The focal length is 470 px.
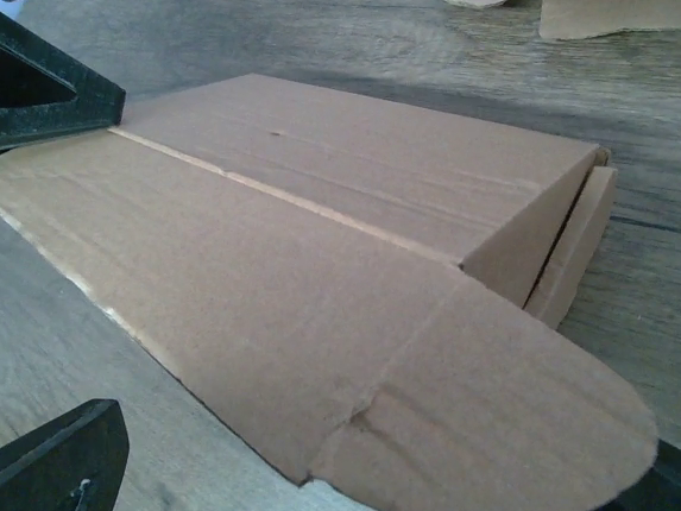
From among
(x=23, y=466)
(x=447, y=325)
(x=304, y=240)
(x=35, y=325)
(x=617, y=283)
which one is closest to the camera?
(x=23, y=466)

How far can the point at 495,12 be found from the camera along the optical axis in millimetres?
240

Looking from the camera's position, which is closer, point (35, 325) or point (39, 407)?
point (39, 407)

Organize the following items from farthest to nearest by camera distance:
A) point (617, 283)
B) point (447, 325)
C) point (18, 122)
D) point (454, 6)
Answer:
point (454, 6)
point (617, 283)
point (18, 122)
point (447, 325)

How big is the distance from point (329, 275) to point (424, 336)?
25mm

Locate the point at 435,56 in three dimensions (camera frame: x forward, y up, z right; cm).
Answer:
(25.1, 10.7, 5.1)

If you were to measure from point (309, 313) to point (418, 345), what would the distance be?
0.071ft

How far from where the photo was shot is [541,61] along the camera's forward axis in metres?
0.221

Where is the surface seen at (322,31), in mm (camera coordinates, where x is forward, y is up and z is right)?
(298, 144, -12)

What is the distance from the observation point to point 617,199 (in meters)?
0.189

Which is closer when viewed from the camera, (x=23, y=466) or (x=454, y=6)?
(x=23, y=466)

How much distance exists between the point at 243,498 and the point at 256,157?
0.180 metres

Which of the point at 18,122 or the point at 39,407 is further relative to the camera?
the point at 39,407

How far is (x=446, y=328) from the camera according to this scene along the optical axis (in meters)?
0.083

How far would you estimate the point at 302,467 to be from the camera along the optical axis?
0.066 meters

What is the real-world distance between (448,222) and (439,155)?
4.3 centimetres

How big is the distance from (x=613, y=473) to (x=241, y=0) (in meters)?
0.380

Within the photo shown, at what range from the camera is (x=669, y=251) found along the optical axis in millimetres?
175

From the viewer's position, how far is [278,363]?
3.15 inches

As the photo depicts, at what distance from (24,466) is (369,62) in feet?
0.852

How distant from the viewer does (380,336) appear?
3.27 inches

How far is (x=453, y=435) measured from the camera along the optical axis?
68 mm

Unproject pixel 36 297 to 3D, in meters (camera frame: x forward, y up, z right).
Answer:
(0.376, -0.035, -0.253)
